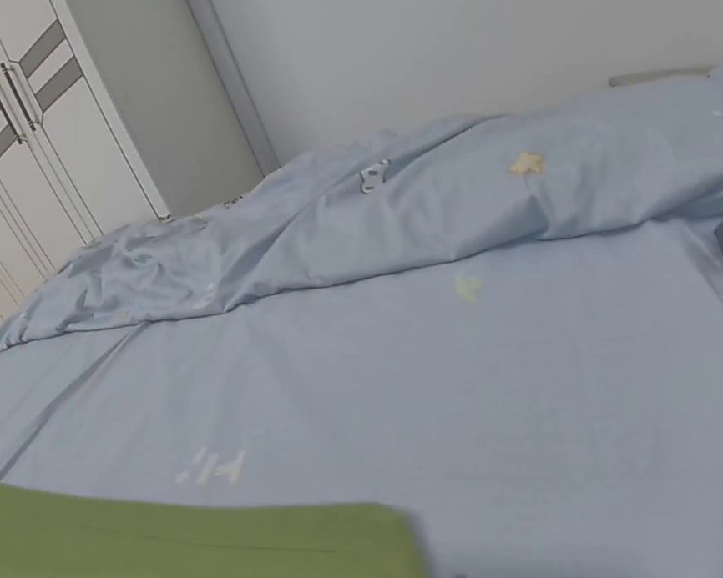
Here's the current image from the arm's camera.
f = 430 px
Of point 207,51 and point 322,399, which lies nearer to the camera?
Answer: point 322,399
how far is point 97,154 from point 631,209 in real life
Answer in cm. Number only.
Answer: 133.9
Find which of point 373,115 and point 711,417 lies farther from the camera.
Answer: point 373,115
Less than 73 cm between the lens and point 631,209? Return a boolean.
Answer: True
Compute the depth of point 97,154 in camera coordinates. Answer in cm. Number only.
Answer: 116.4
